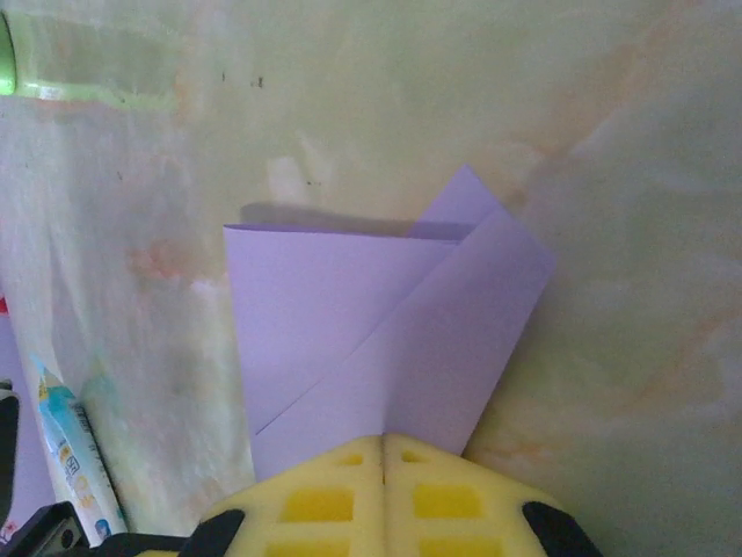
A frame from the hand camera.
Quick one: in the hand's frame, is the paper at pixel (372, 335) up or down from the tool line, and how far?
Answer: 24 millimeters up
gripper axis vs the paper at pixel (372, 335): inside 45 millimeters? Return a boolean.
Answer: true
